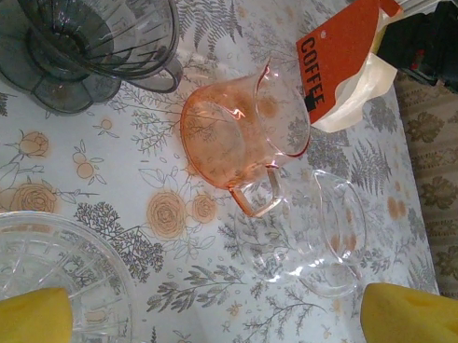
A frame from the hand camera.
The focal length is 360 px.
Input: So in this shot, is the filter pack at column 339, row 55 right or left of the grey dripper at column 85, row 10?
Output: Right.
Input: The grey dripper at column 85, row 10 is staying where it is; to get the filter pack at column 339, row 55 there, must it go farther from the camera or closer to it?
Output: Closer.
